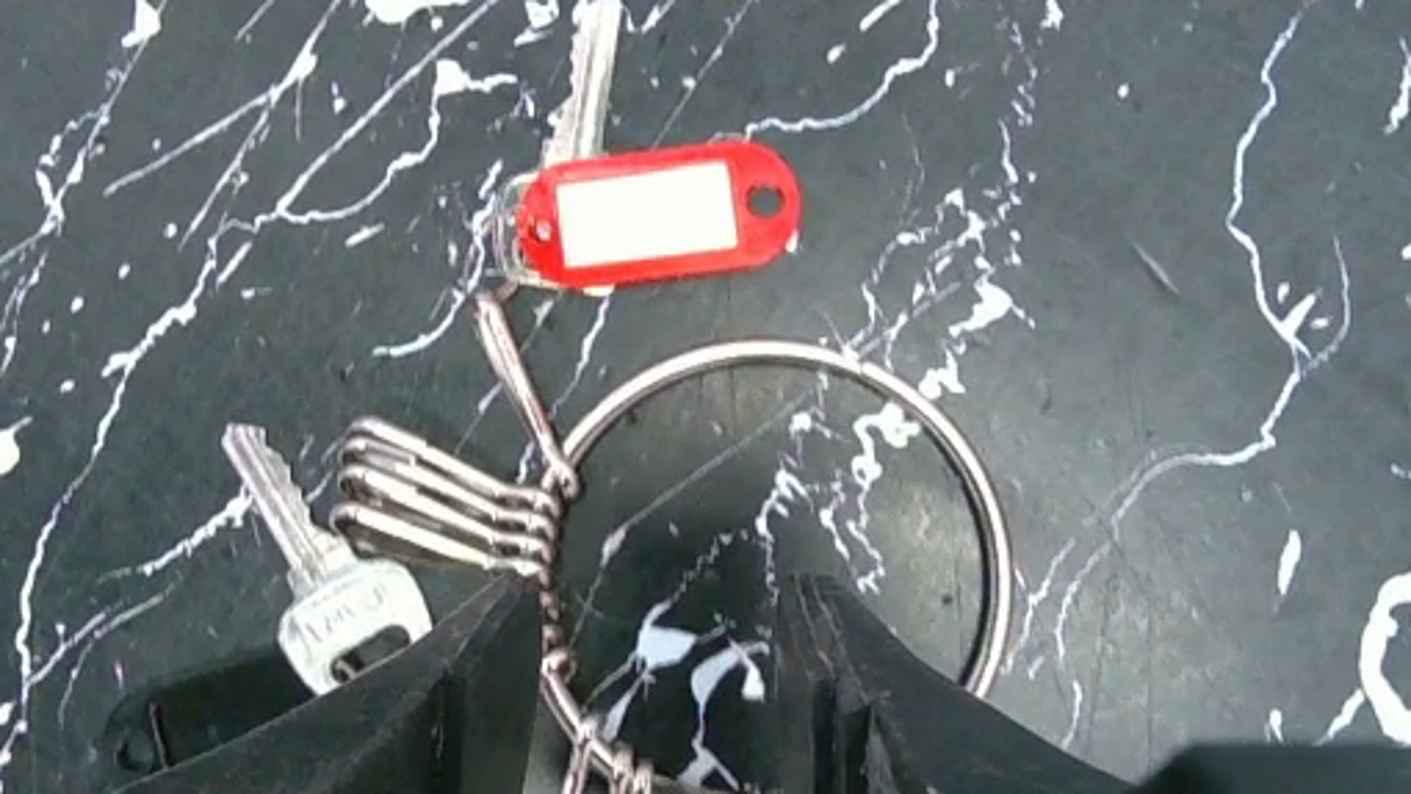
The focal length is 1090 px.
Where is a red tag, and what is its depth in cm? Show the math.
Pixel: (643, 217)
Edge pixels: (519, 232), (796, 198)
Apparent size = sqrt((796 - 519)^2 + (232 - 198)^2) = 279 px
Actual size: about 4.8 cm
Depth = focal length * actual size / apparent size = 1090 * 4.8 / 279 = 18.8 cm
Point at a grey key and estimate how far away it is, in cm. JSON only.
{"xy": [355, 612], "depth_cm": 18.9}
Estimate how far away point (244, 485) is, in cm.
19.2
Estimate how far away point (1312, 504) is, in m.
0.184
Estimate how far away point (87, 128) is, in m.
0.195
